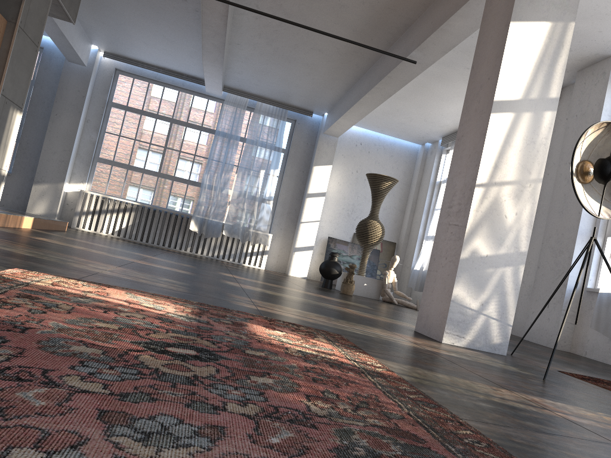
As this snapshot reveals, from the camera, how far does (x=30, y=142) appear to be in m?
11.6

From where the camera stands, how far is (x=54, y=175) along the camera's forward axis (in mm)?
11421

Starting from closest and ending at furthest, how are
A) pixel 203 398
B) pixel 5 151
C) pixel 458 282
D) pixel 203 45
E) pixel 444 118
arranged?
pixel 203 398
pixel 458 282
pixel 5 151
pixel 203 45
pixel 444 118

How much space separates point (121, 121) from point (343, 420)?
39.7 ft

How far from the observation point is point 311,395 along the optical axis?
1.55m

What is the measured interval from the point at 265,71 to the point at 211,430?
10.4 meters

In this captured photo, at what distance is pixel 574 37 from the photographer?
6.80 m

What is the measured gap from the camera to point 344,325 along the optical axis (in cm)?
382

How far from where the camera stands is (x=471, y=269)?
428cm

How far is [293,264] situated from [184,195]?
302 centimetres

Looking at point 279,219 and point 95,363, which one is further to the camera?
point 279,219

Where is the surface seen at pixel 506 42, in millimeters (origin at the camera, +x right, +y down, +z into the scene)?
(1464, -1627, 4343)

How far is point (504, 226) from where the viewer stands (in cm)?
434

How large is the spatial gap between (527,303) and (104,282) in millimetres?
6507

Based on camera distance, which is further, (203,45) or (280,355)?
(203,45)

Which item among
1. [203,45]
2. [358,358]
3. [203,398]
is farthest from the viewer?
[203,45]

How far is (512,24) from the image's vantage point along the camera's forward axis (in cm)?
436

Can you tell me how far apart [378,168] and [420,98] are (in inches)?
134

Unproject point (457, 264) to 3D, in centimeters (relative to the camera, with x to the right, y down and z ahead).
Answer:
(105, 19, 426)

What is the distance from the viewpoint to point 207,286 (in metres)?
4.52

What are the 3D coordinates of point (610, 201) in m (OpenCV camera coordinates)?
(2.18, -0.30, 4.07)

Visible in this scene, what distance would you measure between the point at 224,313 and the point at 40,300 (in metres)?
0.99

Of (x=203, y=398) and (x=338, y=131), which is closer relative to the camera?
(x=203, y=398)
